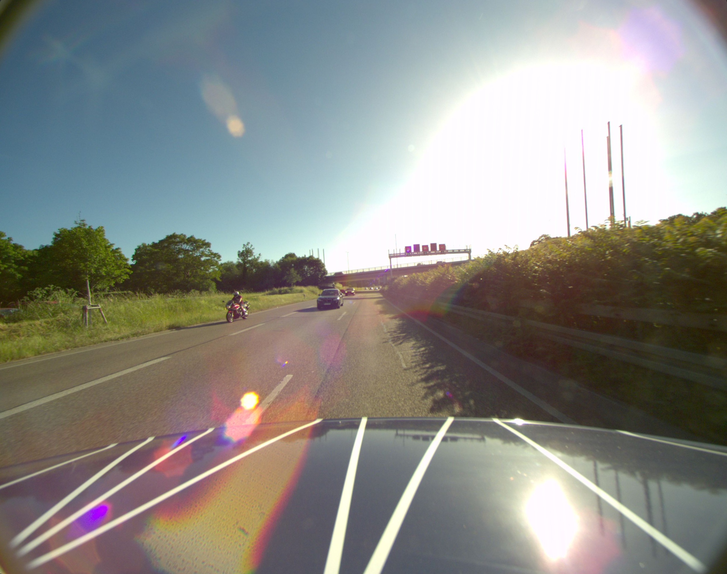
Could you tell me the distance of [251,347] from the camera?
300 inches

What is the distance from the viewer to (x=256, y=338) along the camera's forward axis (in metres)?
9.10

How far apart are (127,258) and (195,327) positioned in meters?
33.0

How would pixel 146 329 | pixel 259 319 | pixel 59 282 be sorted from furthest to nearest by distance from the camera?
1. pixel 59 282
2. pixel 259 319
3. pixel 146 329

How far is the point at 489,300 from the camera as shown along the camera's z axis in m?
6.78

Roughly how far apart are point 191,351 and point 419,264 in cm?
7414

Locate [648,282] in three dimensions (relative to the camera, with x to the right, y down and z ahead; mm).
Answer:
(4242, -114, 3816)

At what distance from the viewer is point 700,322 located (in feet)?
9.08

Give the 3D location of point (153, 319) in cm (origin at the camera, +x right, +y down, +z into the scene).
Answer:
(-1131, 161, 1368)

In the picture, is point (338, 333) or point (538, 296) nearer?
point (538, 296)

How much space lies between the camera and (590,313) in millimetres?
4052

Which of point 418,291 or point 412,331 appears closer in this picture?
point 412,331

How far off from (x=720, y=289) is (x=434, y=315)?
932 centimetres

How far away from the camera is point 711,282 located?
288 centimetres

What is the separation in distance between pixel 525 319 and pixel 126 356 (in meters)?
10.7

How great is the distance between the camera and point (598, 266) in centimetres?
428

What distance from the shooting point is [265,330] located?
434 inches

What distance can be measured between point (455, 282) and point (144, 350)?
1122 centimetres

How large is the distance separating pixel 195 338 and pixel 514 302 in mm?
10699

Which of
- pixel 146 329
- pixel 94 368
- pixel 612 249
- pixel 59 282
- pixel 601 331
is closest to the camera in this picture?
pixel 601 331

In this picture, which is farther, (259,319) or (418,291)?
(418,291)

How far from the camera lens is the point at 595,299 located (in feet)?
13.8

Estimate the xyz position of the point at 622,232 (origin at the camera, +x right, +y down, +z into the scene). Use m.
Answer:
(4.33, -0.96, 4.30)
